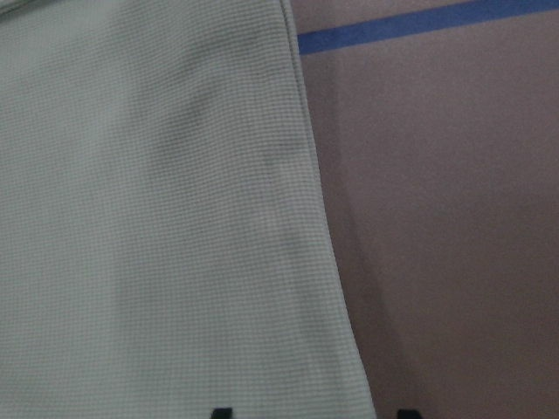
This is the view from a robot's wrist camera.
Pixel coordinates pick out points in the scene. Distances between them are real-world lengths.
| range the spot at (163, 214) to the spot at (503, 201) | 14.8 cm |
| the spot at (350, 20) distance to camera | 18.3 cm |
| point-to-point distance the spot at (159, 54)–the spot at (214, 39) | 3.0 cm |
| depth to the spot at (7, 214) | 20.9 cm |
